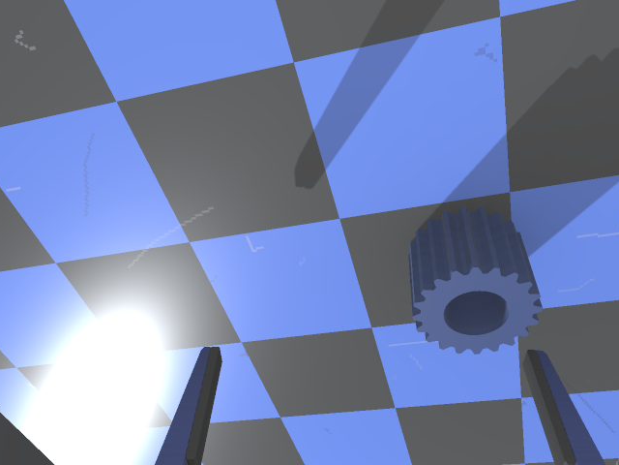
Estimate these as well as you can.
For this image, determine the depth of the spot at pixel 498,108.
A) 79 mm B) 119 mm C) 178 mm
B
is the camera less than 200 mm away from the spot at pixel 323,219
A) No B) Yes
B
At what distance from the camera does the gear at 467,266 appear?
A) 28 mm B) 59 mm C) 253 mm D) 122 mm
D
